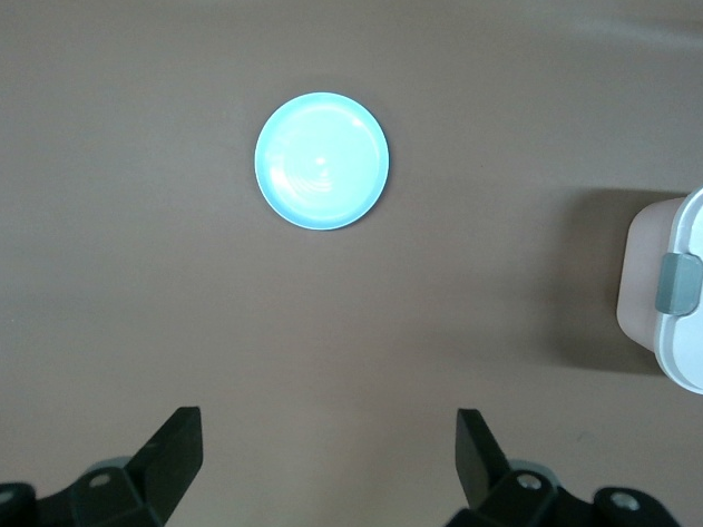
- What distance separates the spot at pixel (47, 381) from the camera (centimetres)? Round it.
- 67 centimeters
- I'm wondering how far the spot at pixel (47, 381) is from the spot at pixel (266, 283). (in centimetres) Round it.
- 39 centimeters
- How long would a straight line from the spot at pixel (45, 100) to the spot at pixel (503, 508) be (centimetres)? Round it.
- 78 centimeters
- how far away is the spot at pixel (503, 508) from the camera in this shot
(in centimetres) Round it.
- 9 centimeters
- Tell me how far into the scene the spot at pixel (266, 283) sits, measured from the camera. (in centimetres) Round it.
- 64 centimeters
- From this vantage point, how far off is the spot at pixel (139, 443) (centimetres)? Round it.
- 67 centimeters
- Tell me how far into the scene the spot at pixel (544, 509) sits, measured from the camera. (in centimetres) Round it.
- 9 centimeters
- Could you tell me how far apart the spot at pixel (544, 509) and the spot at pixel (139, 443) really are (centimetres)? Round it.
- 73 centimeters
